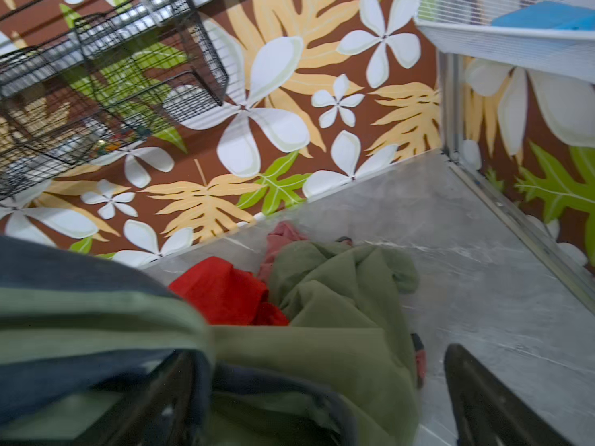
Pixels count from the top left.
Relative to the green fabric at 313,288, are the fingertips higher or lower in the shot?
Lower

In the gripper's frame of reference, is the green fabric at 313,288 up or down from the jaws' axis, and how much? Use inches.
4.5in down

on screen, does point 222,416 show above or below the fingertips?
Below

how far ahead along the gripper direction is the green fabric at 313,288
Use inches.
Roughly 6.2in

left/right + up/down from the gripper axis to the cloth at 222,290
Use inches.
4.1in left, 5.2in down

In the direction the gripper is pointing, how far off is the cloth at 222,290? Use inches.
Roughly 6.9in

